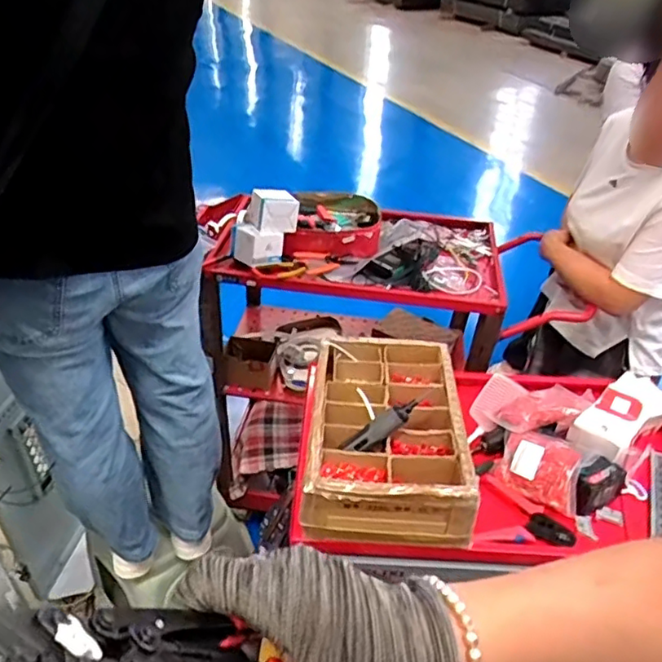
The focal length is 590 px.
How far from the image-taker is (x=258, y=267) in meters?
1.34

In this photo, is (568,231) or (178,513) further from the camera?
(568,231)

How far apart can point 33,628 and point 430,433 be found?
31.74 inches

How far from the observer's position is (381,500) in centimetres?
83.9

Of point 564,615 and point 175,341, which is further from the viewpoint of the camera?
point 175,341

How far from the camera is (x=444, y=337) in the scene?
1724 mm

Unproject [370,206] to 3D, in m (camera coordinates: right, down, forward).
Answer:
(0.104, -0.326, 1.535)

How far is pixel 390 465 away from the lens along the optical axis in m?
0.88

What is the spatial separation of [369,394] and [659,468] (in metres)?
0.55

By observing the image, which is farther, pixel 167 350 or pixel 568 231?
pixel 568 231

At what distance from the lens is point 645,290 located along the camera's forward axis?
1.21 meters

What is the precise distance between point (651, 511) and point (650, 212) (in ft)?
1.97

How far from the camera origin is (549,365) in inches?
60.65

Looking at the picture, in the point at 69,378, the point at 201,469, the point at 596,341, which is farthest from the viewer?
the point at 596,341

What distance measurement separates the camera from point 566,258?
1.34 m

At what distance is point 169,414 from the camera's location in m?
1.10

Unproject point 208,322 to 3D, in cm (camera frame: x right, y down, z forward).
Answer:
(-29.0, -2.0, 138.5)

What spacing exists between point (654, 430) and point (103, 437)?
3.308 ft

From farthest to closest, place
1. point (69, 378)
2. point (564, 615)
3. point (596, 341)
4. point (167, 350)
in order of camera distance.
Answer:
point (596, 341) > point (167, 350) > point (69, 378) > point (564, 615)

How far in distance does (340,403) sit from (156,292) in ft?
1.16

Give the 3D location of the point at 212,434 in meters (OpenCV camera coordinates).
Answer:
(-0.243, 0.213, 1.197)

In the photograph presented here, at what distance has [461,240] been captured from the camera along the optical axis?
1.51m

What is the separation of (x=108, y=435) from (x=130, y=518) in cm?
19.6
